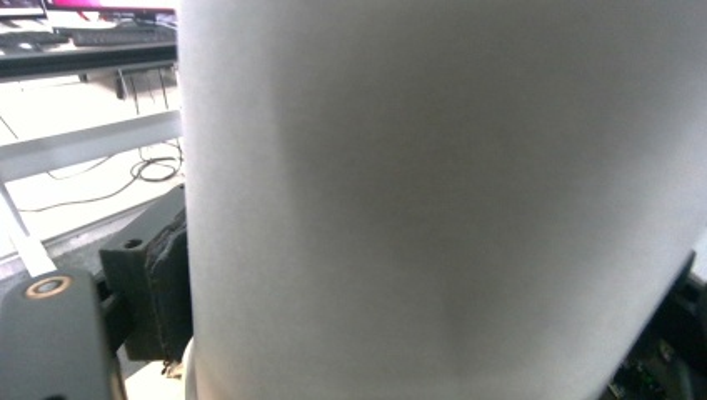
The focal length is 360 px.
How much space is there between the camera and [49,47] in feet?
3.592

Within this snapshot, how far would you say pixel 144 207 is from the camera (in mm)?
1693

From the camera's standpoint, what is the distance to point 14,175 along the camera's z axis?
134.2cm

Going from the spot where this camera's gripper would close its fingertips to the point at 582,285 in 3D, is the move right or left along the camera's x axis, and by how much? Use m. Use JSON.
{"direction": "right", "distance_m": 0.027}

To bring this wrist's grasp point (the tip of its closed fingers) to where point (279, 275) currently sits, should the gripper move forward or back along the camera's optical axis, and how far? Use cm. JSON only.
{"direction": "back", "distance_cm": 5.6}

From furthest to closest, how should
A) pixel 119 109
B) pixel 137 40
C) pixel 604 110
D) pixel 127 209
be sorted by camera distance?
pixel 119 109
pixel 127 209
pixel 137 40
pixel 604 110

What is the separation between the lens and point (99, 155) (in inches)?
60.73

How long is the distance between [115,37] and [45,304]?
149.6cm

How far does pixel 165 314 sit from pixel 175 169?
2165 mm

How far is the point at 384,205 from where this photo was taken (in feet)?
0.143

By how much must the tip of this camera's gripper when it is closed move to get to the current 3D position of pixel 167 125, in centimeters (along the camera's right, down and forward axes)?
(-88.3, -34.7, 159.5)

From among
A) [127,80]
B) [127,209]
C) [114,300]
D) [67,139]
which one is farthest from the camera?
[127,80]

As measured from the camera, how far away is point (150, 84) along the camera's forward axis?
3129 mm

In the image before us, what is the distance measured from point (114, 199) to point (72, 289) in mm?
1989

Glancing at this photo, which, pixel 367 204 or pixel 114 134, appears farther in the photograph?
pixel 114 134

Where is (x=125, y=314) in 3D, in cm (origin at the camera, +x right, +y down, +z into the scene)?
(-4.3, 2.2, 6.9)

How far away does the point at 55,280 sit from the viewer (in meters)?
0.066

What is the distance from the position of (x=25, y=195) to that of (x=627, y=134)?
88.50 inches

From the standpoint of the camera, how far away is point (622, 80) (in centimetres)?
3.8

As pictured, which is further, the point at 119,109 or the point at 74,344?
the point at 119,109

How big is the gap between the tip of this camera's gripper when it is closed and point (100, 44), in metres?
1.432

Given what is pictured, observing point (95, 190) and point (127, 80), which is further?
point (127, 80)

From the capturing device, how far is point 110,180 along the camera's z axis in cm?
185.0

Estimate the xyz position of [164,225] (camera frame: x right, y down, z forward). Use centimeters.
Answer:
(-3.9, 0.5, 7.3)

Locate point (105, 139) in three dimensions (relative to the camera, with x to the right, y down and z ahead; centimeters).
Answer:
(-105.4, -26.0, 153.0)

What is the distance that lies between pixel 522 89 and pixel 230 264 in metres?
0.046
